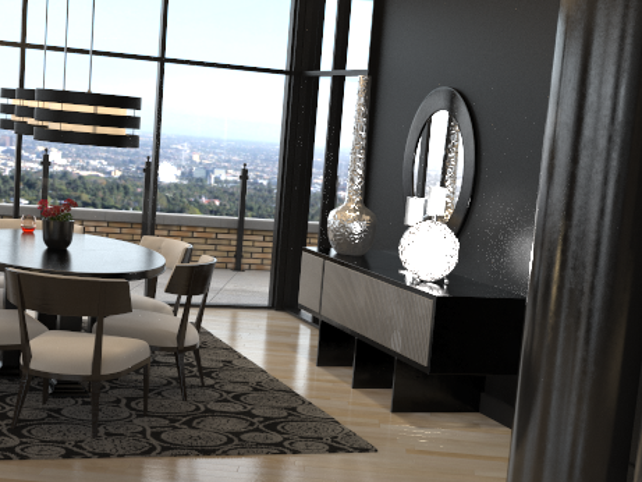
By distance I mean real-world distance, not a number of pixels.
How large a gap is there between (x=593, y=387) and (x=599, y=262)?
1.82 ft

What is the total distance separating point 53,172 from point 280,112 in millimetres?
1974

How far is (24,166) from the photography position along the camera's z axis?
32.8 ft

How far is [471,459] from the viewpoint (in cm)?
622

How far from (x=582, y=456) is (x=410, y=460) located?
1037mm

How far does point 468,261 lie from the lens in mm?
7612

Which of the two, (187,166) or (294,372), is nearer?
(294,372)

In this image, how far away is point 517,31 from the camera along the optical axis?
7190mm

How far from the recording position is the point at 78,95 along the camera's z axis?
244 inches

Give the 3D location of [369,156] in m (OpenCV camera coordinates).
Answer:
(0.36, -0.62, 9.20)

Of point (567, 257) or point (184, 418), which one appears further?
point (184, 418)

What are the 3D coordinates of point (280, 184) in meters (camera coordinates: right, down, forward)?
(-0.34, -0.48, 10.65)

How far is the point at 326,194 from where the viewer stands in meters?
9.92

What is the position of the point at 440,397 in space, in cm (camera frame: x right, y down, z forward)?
(71, 93, 722)

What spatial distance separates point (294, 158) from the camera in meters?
10.6

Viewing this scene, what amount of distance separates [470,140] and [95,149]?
12.3 feet

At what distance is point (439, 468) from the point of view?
5992mm

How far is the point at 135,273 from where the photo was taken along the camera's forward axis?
6570 millimetres

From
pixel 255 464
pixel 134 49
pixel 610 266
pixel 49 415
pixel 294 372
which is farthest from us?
pixel 134 49

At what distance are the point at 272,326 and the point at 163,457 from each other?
4.08m

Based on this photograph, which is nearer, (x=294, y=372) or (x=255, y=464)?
(x=255, y=464)

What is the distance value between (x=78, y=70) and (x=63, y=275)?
406cm

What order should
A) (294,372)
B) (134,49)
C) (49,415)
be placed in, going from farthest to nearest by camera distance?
(134,49)
(294,372)
(49,415)
